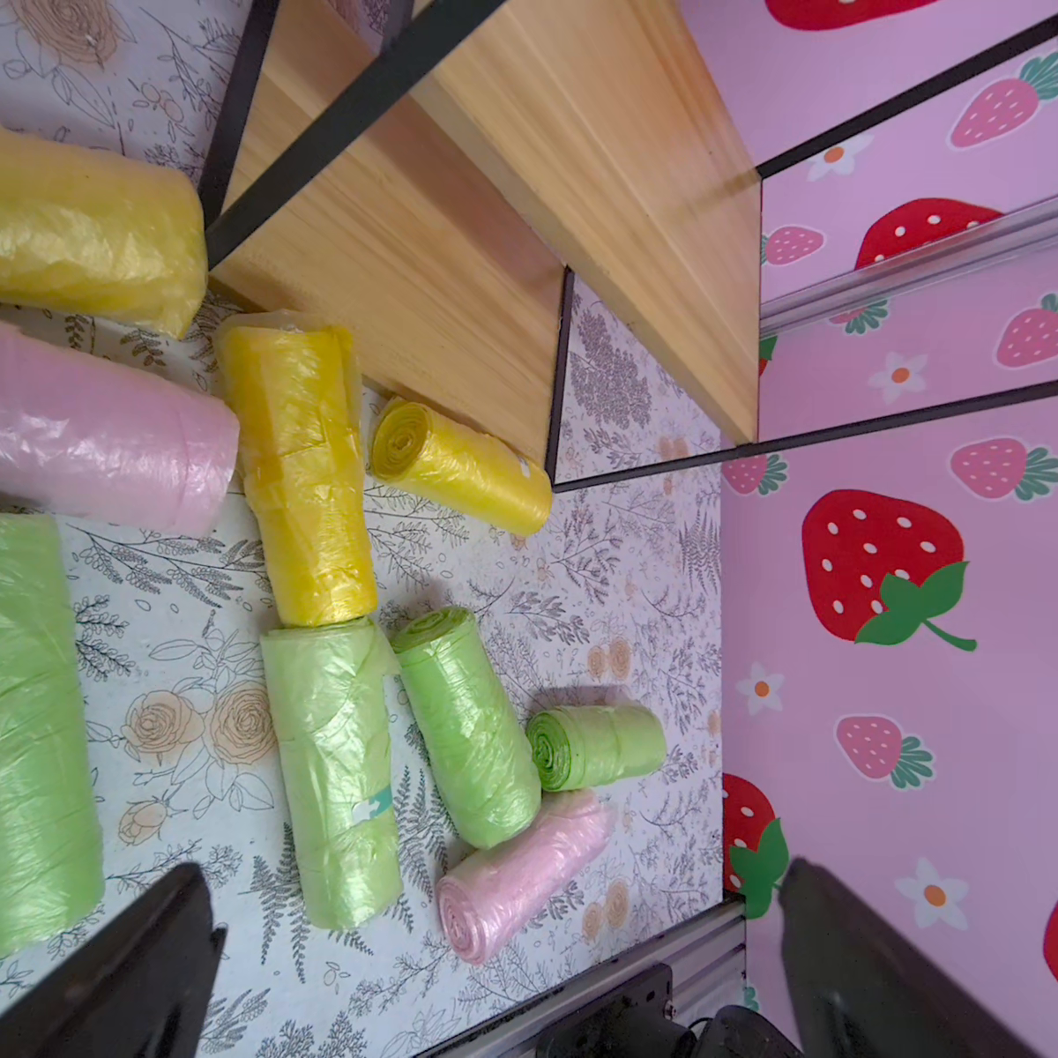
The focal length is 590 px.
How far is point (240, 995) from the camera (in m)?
0.28
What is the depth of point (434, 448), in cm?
33.9
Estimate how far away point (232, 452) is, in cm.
25.4
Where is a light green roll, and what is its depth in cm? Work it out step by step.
Position in the image: (461, 707)
Edge pixels: (424, 743), (512, 710)
Span in the image = sqrt((512 - 424)^2 + (743 - 710)^2) = 94 px
True span: about 5.5 cm
Distance = focal length * true span / span in the image = 590 * 5.5 / 94 = 34.5 cm
